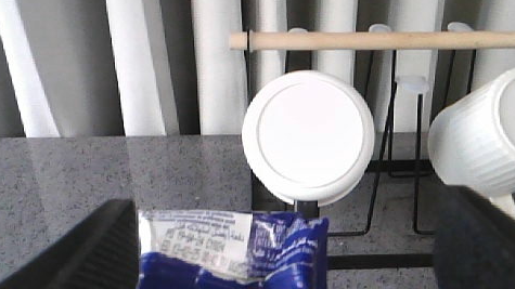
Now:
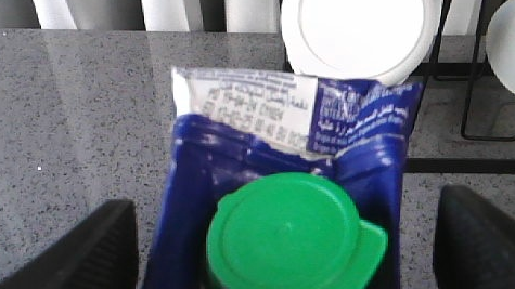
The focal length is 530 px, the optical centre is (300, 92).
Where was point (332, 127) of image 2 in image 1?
[264, 254]
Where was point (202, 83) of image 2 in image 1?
[161, 225]
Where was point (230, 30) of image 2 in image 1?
[204, 133]
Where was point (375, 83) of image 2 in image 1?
[297, 217]
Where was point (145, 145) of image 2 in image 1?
hidden
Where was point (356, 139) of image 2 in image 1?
[281, 264]
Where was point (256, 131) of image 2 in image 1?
[202, 262]
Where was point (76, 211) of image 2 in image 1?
out of view
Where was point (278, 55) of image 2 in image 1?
hidden
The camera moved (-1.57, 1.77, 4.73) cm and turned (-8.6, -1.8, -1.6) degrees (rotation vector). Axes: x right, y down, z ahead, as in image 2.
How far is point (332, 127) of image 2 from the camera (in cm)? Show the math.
Same point in image 1: (264, 254)
Lens distortion: small
Corrected for the turn = (264, 254) rotated by (8.6, 1.8, 1.6) degrees = (278, 169)
Parallax in x = 278 - 332 = -54 px
Pixels from centre = 278 - 300 = -22 px
Depth = (focal length * move right - pixels from centre * move ahead) / parallax = (530 * (-1.57) - (-22) * 4.73) / (-54) = (-832.1 - (-104.06)) / (-54) = -728.04 / (-54) = 13.5 cm
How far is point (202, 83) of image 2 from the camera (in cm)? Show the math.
Same point in image 1: (161, 225)
Lens distortion: small
Corrected for the turn = (161, 225) rotated by (8.6, 1.8, 1.6) degrees = (179, 139)
Parallax in y = 139 - 83 = 56 px
Pixels from centre = 139 - 92 = 47 px
Depth = (focal length * move down - pixels from centre * move ahead) / parallax = (530 * 1.77 - 47 * 4.73) / 56 = (938.1 - 222.31) / 56 = 715.79 / 56 = 12.8 cm
